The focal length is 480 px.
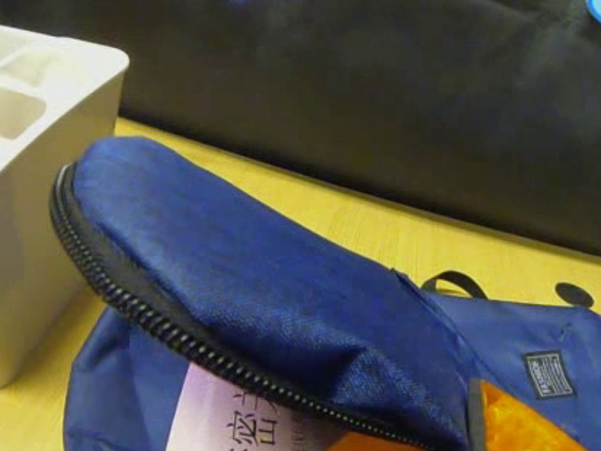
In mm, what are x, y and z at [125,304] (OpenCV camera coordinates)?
(-46, 23, 113)

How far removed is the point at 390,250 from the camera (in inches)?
19.67

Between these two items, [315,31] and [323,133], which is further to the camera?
[323,133]

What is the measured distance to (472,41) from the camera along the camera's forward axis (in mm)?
447

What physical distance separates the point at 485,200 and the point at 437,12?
27.3cm

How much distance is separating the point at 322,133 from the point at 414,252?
19.8cm

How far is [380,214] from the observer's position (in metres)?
0.56

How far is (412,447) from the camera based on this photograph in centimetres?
10.3

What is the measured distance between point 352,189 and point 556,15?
34.8 centimetres

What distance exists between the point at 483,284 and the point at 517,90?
0.25 meters

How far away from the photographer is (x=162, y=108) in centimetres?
60.3

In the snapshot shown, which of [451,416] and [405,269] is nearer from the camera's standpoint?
[451,416]

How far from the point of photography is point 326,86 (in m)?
0.52

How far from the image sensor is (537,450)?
9.1 centimetres

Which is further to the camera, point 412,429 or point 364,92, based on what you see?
point 364,92

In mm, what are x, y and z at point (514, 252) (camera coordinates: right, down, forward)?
(266, 42, 543)

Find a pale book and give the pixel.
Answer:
(233, 444)

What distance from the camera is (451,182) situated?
55.5cm
